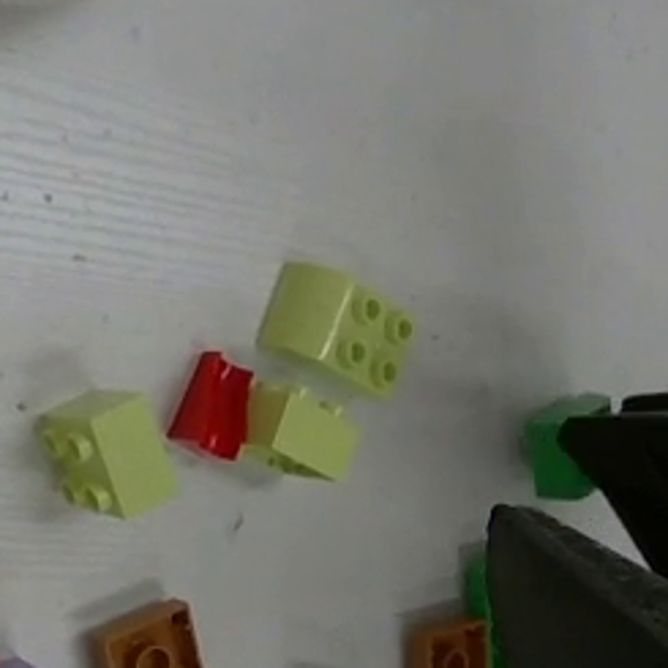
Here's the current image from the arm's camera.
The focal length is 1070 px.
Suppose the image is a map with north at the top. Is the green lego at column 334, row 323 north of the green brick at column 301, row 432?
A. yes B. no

A. yes

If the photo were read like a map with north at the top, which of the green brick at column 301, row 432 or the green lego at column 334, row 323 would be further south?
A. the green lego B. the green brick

B. the green brick

